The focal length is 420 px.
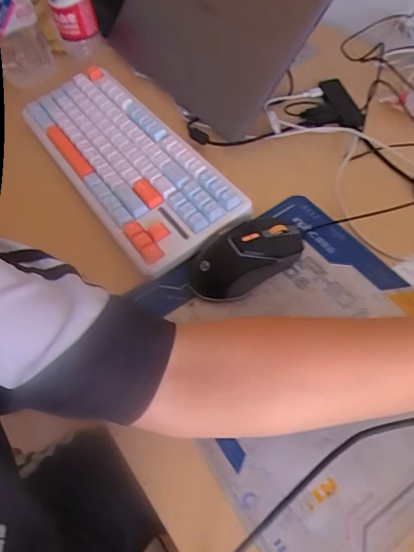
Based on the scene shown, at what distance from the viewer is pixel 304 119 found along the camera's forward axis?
21.91 inches

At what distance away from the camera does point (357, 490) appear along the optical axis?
0.301 m

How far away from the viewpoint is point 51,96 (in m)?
0.601

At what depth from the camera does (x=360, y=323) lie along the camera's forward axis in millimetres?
276

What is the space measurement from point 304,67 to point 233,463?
599mm

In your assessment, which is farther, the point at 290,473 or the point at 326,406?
the point at 290,473

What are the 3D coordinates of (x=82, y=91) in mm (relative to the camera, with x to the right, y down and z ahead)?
(-176, -262, 590)

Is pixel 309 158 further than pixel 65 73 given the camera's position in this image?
No

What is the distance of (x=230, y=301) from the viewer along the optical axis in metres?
0.401

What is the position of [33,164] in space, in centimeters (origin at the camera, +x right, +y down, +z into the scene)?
(-24.5, -15.8, 58.9)

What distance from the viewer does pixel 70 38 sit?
2.272 ft

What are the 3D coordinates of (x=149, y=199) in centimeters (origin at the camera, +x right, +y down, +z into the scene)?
(-6.3, -8.4, 45.7)

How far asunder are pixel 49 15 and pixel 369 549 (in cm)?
81.6

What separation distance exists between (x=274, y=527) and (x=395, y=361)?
147mm

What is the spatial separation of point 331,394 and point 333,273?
17.3 centimetres

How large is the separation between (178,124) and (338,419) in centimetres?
44.3

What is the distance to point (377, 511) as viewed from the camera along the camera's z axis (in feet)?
0.965

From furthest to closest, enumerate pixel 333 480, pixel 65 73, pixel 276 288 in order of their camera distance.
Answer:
1. pixel 65 73
2. pixel 276 288
3. pixel 333 480

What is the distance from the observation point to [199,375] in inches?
11.19

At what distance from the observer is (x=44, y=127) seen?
22.36 inches

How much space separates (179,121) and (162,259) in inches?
9.83

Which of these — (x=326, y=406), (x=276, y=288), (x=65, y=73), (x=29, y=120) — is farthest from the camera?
(x=65, y=73)

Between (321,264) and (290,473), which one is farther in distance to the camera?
(321,264)
